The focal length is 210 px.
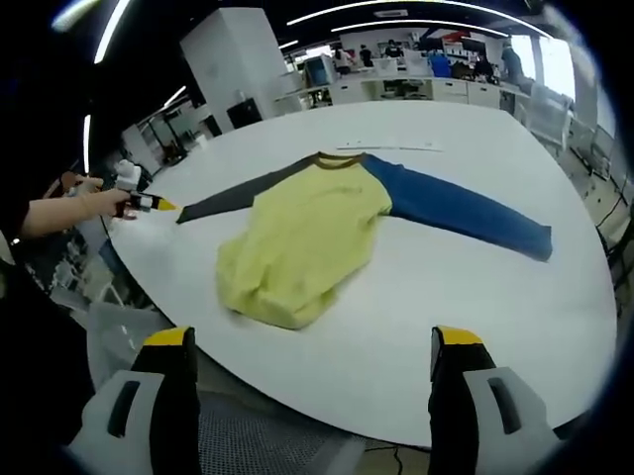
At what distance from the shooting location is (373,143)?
20.36 inches

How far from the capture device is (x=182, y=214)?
583 millimetres

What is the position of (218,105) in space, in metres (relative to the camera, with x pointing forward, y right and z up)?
(2.562, -1.484, 2.094)

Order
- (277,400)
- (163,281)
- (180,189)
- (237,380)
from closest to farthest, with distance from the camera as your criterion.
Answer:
(277,400), (237,380), (163,281), (180,189)

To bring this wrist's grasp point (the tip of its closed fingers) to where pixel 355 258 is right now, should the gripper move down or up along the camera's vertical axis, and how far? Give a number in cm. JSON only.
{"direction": "up", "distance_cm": 2.8}

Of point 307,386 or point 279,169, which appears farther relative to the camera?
point 279,169

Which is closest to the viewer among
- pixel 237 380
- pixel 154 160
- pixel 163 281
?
pixel 237 380

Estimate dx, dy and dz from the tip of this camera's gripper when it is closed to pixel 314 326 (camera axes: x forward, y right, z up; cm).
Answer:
(11.3, -1.0, -5.1)

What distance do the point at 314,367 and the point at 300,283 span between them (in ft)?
0.36

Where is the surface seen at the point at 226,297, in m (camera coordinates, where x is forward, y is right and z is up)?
(0.265, -0.120, -0.081)

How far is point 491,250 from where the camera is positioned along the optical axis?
0.22m

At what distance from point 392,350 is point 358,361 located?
0.129 feet

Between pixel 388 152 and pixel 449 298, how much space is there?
15.20 inches

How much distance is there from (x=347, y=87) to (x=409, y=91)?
252.4 cm

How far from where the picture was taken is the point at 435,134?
48.3cm

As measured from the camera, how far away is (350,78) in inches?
74.26

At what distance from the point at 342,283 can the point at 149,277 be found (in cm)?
49.5

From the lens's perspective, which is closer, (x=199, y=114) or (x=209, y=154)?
(x=209, y=154)

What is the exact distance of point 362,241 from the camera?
0.29m

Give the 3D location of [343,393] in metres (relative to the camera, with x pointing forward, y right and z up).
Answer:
(0.175, 0.032, -0.162)

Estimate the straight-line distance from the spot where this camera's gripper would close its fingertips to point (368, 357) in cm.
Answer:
11.0

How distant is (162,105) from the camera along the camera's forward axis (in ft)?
12.61

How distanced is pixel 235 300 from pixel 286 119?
106.6 centimetres

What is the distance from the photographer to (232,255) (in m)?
0.36

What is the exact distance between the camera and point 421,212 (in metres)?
0.30

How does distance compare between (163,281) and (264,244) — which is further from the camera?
(163,281)

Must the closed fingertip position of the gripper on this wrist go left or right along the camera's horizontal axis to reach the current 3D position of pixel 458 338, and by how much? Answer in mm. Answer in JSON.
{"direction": "right", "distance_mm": 60}
